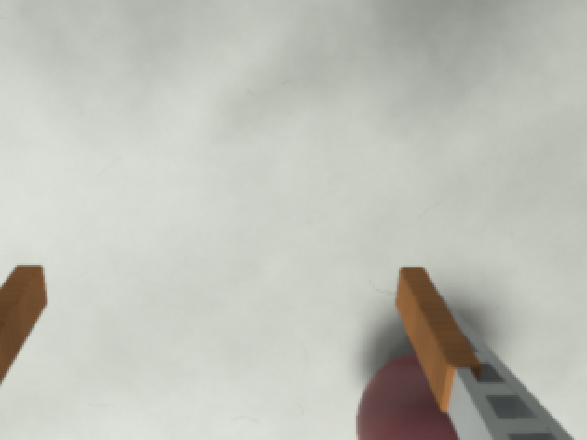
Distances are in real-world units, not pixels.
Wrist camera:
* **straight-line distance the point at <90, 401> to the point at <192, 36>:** 0.189 m
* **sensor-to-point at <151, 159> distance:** 0.216 m
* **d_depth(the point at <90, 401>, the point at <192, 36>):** 0.078 m
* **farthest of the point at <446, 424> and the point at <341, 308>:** the point at <341, 308>
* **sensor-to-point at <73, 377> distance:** 0.264 m
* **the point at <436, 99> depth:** 0.214 m
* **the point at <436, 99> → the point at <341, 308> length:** 0.107 m
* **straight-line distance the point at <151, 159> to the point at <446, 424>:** 0.158 m
